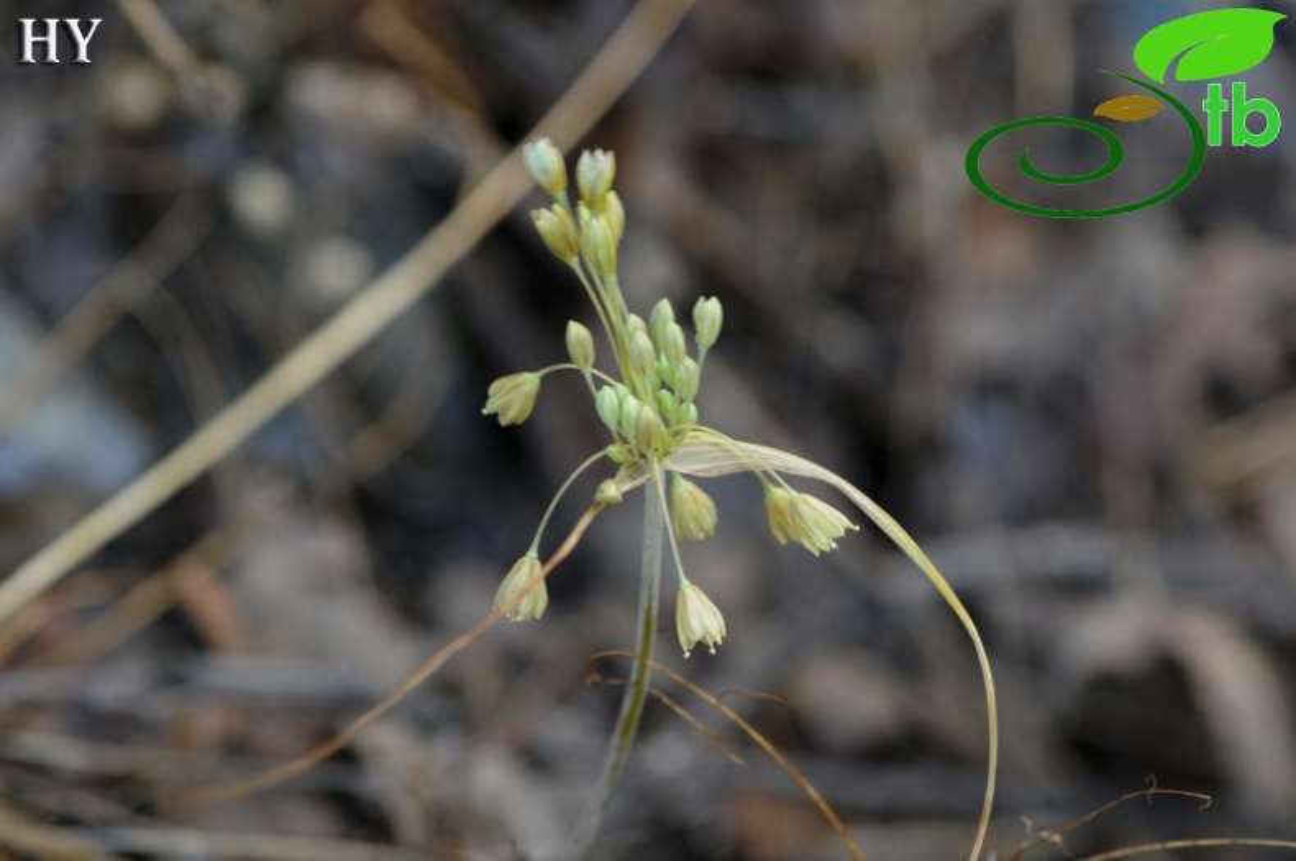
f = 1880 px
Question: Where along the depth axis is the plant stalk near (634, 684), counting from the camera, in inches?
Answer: 6.0 inches

